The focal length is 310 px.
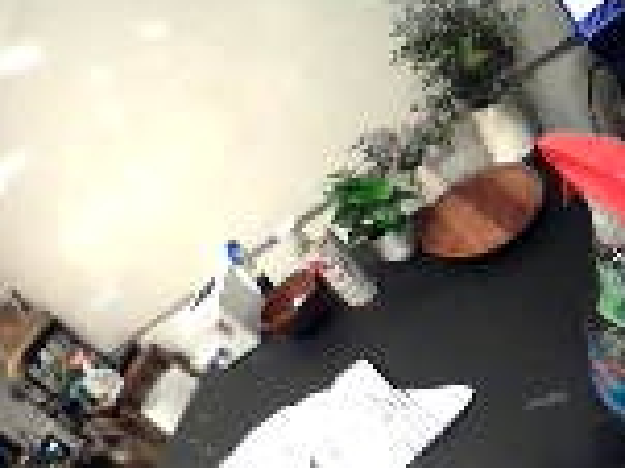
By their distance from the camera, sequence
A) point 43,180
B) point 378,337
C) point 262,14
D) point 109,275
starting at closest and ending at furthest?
point 378,337, point 262,14, point 43,180, point 109,275

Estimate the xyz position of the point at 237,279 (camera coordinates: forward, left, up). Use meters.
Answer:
(1.000, 0.241, -0.148)

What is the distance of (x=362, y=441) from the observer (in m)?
0.369

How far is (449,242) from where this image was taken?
0.578 metres

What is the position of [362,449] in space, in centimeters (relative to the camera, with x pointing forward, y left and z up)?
(36.0, -7.7, -28.0)

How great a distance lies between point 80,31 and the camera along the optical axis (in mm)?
729

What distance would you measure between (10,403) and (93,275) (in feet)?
15.424

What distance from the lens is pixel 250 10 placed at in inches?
26.54

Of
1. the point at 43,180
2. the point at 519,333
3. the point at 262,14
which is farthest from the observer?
the point at 43,180

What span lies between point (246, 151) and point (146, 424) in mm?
1347

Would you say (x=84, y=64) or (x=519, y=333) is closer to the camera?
(x=519, y=333)

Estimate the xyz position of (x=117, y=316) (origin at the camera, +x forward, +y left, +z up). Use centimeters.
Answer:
(153.5, 110.8, -46.4)

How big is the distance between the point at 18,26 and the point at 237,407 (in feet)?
4.932

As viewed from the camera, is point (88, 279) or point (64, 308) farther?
point (64, 308)

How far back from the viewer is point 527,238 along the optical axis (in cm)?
49.3

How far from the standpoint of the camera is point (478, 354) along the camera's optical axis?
400mm

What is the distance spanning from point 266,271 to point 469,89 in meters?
0.826

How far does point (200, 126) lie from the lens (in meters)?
0.867

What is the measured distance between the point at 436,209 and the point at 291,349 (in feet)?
1.514

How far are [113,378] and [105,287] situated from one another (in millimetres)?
489

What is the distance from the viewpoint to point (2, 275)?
170.2 cm

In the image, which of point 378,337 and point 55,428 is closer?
point 378,337

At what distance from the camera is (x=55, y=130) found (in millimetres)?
937
